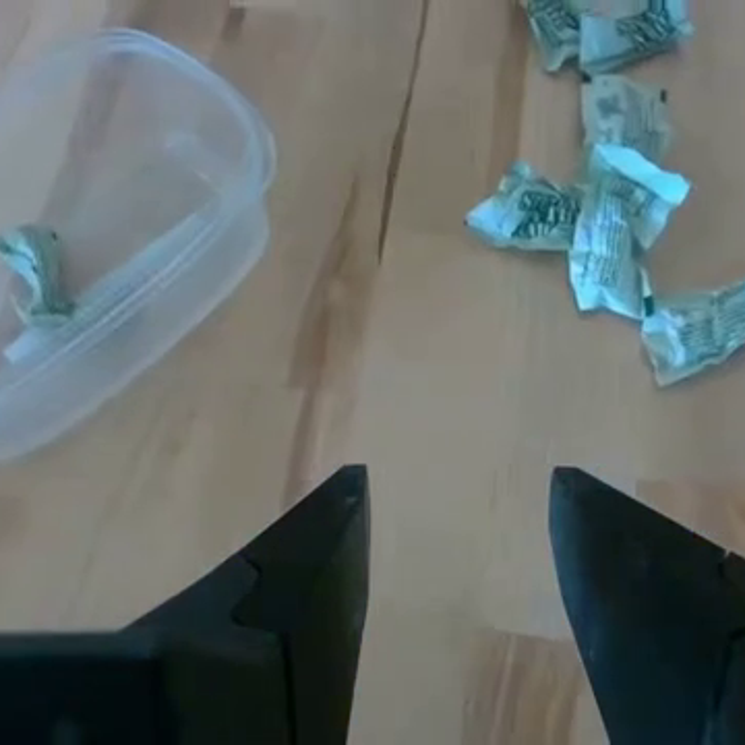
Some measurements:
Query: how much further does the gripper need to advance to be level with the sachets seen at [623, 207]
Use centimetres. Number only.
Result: 12.6
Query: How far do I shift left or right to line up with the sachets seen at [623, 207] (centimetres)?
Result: right by 6.2
